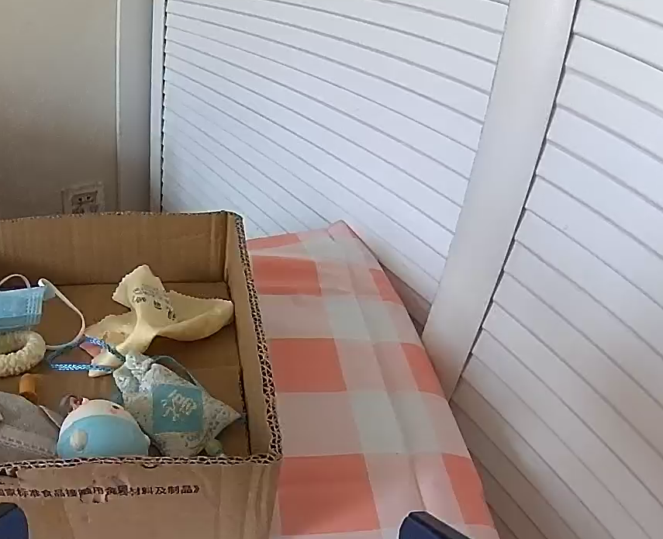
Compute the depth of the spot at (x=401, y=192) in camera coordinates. 53.5 cm.
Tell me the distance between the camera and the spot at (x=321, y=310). 46.5 cm.
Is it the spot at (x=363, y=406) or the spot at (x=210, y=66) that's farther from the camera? The spot at (x=210, y=66).
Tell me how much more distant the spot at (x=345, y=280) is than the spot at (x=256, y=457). 27.6 cm.
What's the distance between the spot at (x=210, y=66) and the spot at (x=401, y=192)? 42.7 cm.
